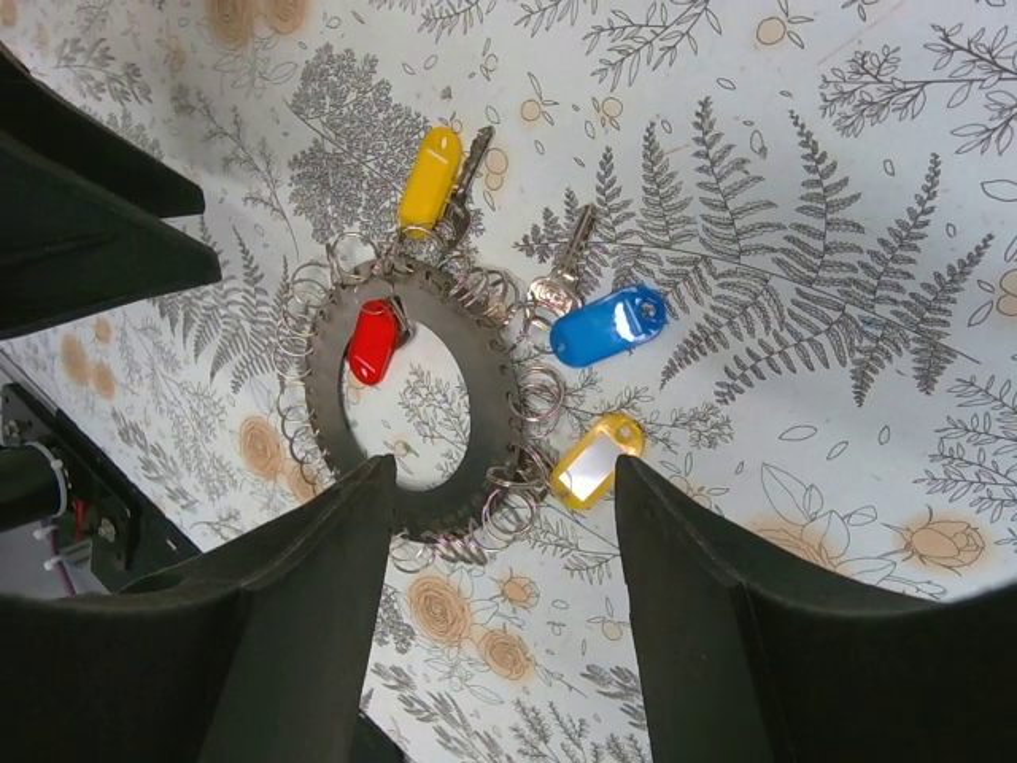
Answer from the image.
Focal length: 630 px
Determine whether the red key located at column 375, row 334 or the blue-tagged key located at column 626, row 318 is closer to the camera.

the blue-tagged key

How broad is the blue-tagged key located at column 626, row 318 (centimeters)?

2.1 centimeters

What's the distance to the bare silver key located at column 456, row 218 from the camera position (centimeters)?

26.9 centimeters

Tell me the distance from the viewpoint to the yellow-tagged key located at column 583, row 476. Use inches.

10.3 inches

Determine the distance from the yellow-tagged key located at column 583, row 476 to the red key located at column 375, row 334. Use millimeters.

119 millimeters

